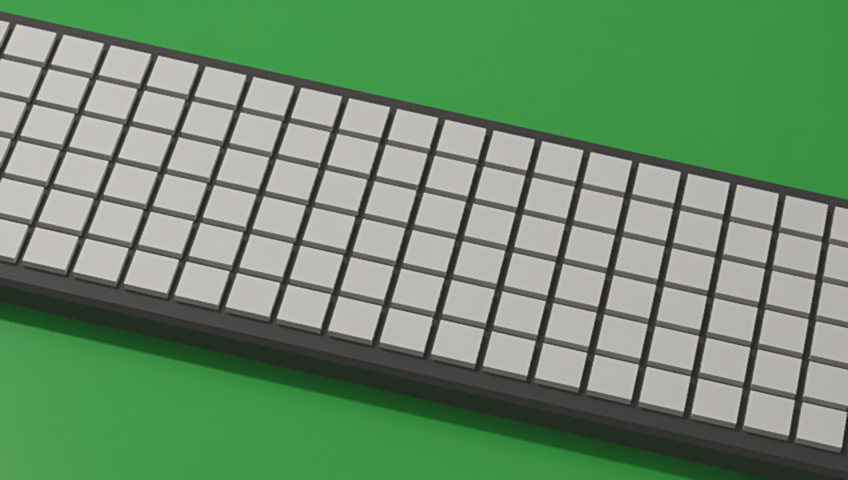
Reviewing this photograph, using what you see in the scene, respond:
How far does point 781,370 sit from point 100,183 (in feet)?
0.853

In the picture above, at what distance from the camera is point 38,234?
1012 millimetres

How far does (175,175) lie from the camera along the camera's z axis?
103.9cm

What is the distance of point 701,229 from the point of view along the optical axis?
3.410 ft

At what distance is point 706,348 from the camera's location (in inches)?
39.52

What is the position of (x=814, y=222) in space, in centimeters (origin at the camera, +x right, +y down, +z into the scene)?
(14.7, -0.7, 104.6)

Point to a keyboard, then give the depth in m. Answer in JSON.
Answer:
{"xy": [424, 252], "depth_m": 1.021}

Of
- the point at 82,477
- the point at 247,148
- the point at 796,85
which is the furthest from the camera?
the point at 796,85

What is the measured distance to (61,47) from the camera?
1071 millimetres

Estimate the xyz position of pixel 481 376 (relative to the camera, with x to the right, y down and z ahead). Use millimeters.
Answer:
(21, 49, 991)

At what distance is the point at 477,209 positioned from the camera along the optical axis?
103.6 centimetres

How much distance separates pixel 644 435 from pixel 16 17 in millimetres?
301

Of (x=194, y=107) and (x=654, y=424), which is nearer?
(x=654, y=424)

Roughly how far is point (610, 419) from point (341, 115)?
169 millimetres

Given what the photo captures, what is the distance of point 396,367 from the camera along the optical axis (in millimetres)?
991

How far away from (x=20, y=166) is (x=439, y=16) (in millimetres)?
192

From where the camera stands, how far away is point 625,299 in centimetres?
101.5

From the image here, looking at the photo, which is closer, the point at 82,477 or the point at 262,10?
the point at 82,477
